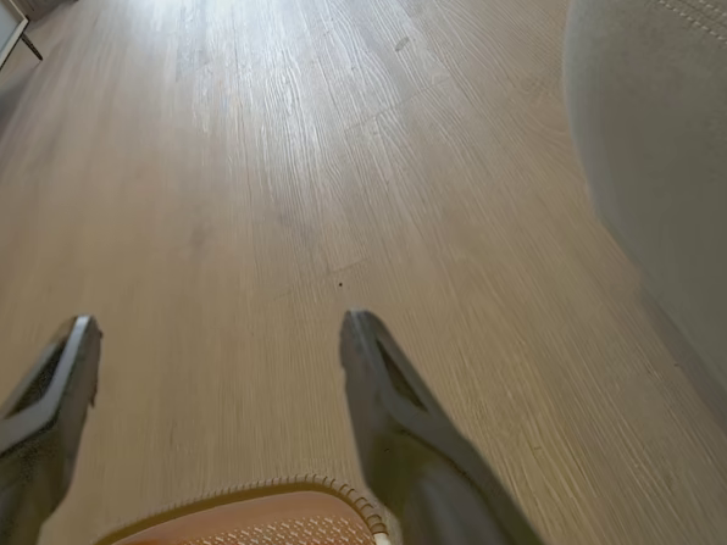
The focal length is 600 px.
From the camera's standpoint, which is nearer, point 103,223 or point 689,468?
point 689,468

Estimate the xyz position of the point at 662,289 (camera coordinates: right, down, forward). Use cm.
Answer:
(19.7, 1.0, 46.7)

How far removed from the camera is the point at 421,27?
3.579 ft

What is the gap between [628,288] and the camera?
63.8 centimetres

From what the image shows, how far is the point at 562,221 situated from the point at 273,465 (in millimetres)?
406

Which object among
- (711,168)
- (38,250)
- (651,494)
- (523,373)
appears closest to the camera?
(711,168)

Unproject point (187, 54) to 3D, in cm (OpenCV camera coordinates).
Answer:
(-45.9, -58.4, 152.4)

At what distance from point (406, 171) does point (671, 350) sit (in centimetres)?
39.9

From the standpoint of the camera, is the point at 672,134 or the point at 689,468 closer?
the point at 672,134

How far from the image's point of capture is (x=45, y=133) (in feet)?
5.438

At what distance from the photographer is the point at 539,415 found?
593mm

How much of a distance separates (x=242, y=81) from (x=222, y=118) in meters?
0.126

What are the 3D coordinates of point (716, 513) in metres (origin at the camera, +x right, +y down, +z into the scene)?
(0.245, 0.170, 0.504)

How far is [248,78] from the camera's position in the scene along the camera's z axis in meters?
1.272

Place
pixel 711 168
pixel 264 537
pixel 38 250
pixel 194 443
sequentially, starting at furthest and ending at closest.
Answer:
pixel 38 250, pixel 194 443, pixel 264 537, pixel 711 168

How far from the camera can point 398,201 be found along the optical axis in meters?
0.839

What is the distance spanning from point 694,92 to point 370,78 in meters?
0.786

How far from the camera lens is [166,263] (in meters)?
0.971

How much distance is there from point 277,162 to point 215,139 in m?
0.221

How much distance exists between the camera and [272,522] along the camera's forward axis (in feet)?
1.468

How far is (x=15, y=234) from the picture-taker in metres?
1.306

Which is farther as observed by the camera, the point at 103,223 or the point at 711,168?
the point at 103,223

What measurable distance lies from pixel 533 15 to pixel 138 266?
74.7 centimetres
